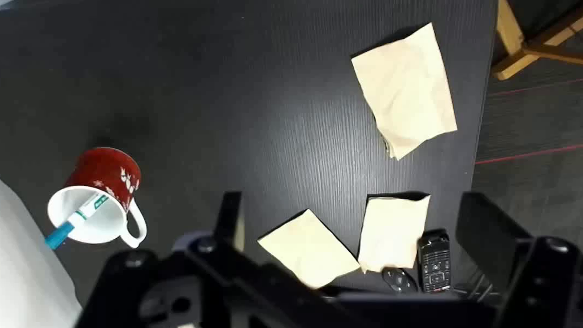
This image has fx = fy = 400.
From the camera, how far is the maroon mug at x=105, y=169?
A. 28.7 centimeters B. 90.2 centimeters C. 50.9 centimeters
C
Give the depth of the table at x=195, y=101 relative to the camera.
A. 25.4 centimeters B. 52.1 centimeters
B
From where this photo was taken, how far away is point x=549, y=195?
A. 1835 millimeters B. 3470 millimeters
A
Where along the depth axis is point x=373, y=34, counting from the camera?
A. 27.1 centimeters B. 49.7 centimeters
B
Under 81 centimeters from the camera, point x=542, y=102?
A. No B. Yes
A
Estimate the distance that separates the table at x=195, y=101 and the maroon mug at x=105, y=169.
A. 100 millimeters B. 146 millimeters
B
